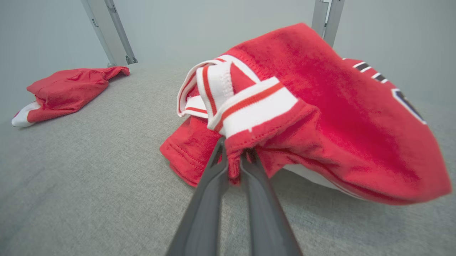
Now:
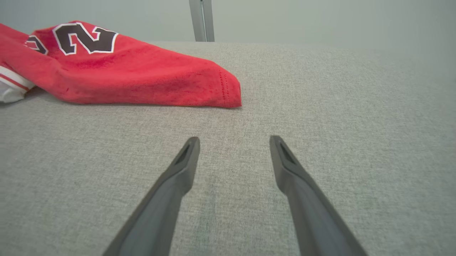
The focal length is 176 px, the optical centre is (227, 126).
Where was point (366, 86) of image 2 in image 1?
out of view
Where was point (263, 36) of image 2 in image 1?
[392, 79]
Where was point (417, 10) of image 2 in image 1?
out of view
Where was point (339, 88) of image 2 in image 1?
out of view
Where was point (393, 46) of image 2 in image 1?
out of view
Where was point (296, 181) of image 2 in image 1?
on the gripper
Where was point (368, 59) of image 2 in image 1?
out of view
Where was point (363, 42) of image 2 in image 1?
out of view
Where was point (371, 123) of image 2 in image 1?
out of view
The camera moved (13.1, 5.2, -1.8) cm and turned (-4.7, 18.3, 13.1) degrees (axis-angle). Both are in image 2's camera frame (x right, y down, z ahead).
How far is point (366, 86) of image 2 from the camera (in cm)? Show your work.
Match in image 1: out of view, so can't triangulate
Depth by eye ≈ 21.5 cm
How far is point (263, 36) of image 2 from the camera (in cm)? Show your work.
Match in image 1: (392, 79)
Lens distortion: too large to triangulate
Depth by eye ≈ 61.8 cm
